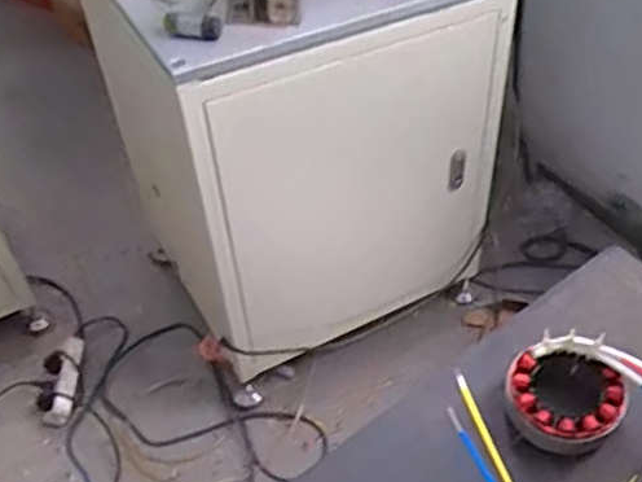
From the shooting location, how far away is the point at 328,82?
1.15 meters

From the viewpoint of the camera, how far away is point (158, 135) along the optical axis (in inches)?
58.04

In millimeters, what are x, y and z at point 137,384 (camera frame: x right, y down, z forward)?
(-374, 297, 1622)

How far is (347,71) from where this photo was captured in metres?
1.15

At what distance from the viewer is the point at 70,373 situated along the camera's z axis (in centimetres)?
161.5

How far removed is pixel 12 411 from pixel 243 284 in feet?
1.98

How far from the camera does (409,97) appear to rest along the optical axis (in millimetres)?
1226

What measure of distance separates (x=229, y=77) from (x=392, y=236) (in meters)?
0.50

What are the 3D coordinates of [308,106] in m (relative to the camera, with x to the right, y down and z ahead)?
(-0.015, -0.194, 1.153)

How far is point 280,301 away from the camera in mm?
1391

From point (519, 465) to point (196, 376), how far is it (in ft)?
3.80

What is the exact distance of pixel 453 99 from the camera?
50.00 inches

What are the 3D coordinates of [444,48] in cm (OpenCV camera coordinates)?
(19.0, -29.0, 118.5)

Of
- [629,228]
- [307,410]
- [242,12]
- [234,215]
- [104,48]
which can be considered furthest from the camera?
[629,228]

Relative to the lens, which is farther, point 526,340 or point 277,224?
point 277,224

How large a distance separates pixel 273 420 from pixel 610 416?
104.5 centimetres

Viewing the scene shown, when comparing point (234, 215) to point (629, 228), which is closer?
point (234, 215)

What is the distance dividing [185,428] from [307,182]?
0.60 meters

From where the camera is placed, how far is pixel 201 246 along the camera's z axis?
171.8cm

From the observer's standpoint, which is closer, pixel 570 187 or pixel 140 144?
pixel 140 144

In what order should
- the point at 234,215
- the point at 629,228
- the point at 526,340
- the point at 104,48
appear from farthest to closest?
1. the point at 629,228
2. the point at 104,48
3. the point at 234,215
4. the point at 526,340

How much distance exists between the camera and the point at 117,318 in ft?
5.58

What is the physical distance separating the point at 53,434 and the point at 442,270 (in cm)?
82.4
